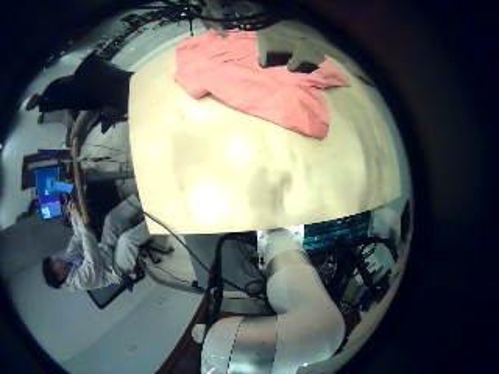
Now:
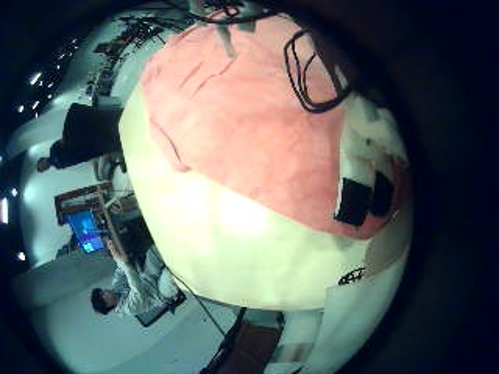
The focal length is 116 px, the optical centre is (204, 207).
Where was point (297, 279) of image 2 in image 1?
[270, 187]
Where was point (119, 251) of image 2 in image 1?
[80, 211]
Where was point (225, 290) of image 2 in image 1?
[206, 213]
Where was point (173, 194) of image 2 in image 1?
[180, 123]
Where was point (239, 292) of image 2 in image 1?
[221, 211]
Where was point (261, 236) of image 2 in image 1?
[245, 149]
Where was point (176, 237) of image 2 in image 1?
[168, 162]
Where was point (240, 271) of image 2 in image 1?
[226, 184]
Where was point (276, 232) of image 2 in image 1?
[255, 147]
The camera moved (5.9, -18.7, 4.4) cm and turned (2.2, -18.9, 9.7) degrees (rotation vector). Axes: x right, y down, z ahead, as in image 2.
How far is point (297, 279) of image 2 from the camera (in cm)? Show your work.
Match in image 1: (270, 187)
Lens distortion: too large to triangulate
Estimated depth ≈ 13.7 cm
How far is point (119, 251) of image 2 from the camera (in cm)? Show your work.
Match in image 1: (80, 211)
Lens distortion: too large to triangulate
Estimated depth ≈ 86.6 cm
